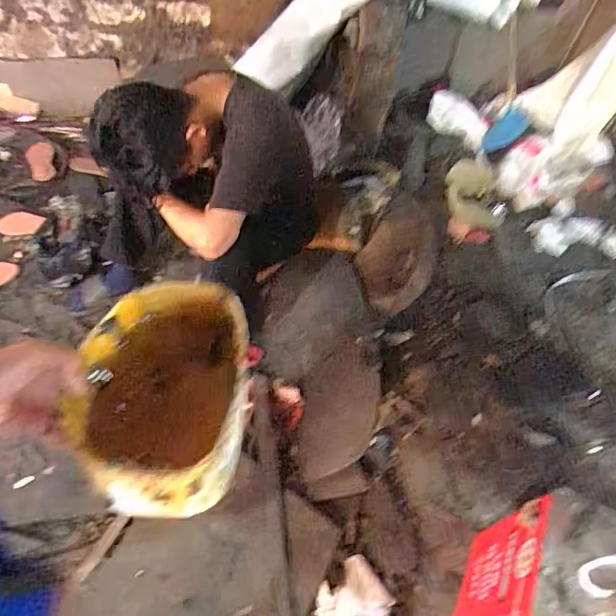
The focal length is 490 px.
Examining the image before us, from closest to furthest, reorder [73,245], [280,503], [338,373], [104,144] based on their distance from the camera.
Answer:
[104,144], [280,503], [338,373], [73,245]

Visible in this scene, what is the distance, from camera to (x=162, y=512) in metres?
0.387

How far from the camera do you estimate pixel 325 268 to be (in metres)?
1.429

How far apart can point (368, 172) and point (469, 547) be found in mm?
1089

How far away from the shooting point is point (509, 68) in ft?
6.320

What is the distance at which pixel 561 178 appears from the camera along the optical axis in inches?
68.39

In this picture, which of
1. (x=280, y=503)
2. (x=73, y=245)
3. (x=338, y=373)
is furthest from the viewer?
(x=73, y=245)

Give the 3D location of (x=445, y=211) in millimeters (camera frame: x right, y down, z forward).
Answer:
(455, -324, 1671)

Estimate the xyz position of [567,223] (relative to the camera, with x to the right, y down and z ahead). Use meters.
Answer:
(0.839, -0.277, 1.646)

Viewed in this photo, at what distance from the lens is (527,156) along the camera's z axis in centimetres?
177.6

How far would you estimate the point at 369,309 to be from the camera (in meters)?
1.420

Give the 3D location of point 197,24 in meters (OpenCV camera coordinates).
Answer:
(-0.382, -0.973, 1.659)

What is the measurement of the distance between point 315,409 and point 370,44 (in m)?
1.025

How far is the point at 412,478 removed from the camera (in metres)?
1.217

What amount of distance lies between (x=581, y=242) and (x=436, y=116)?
25.68 inches

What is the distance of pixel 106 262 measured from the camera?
4.873ft

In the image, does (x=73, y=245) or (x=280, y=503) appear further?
(x=73, y=245)

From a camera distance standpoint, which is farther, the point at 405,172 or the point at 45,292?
the point at 405,172

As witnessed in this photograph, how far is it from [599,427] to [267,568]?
89.8 centimetres

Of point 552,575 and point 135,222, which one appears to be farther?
point 135,222

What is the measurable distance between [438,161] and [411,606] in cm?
134.8

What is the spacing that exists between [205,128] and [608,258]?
51.18 inches

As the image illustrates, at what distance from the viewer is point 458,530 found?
3.774 feet
